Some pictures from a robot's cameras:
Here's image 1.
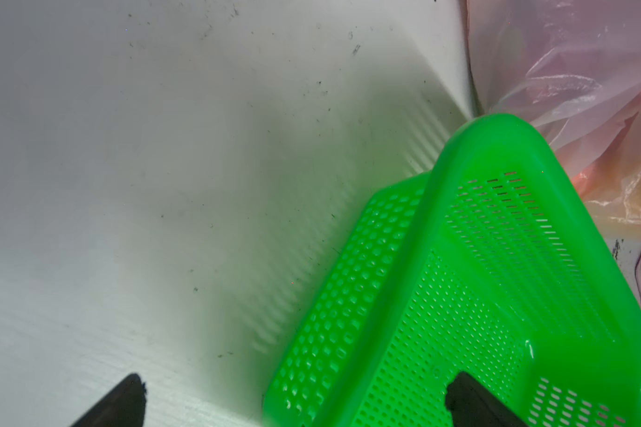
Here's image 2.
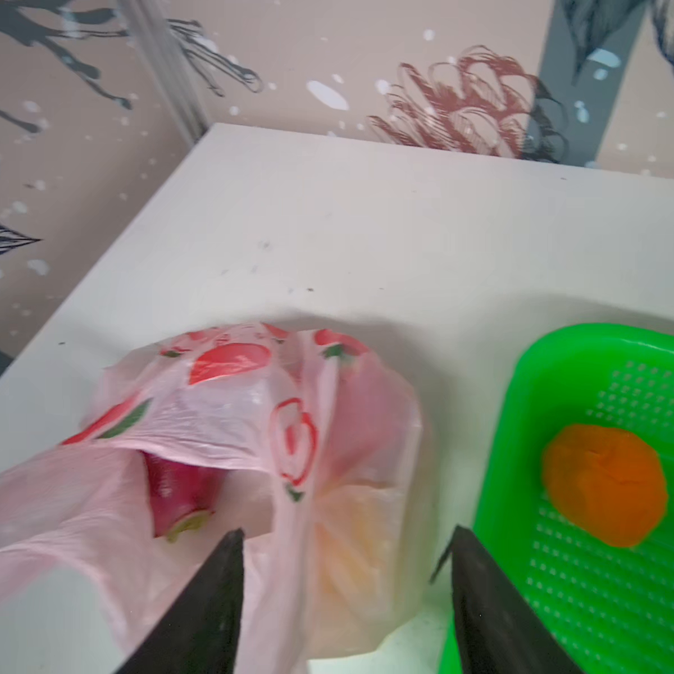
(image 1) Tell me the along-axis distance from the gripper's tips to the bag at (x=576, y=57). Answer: ~19.7 cm.
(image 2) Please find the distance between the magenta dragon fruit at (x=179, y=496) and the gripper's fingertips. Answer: ~23.9 cm.
